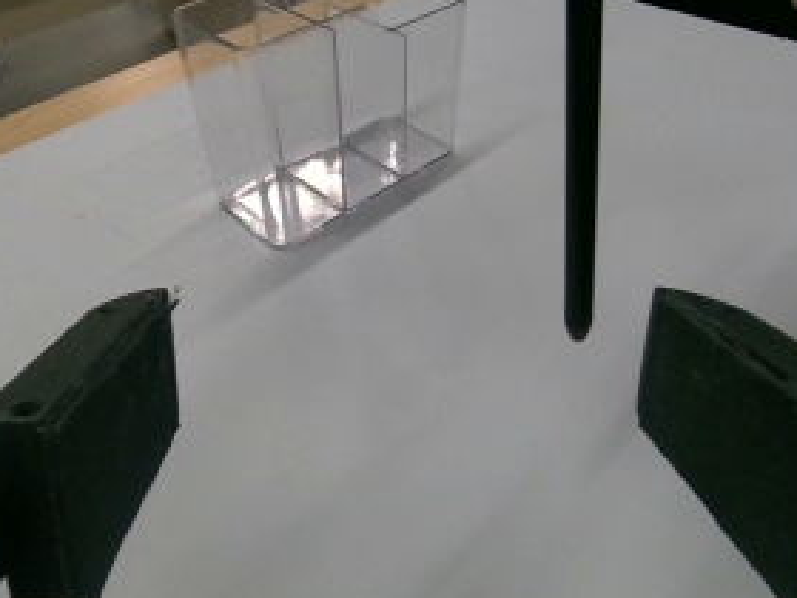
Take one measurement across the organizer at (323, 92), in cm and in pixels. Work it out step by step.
Actual span: about 13.2 cm
Edge pixels: (200, 131), (458, 61)
Span in the image = sqrt((458 - 200)^2 + (131 - 61)^2) = 267 px
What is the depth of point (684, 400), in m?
0.084
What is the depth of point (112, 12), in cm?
215.5
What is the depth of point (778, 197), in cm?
30.5
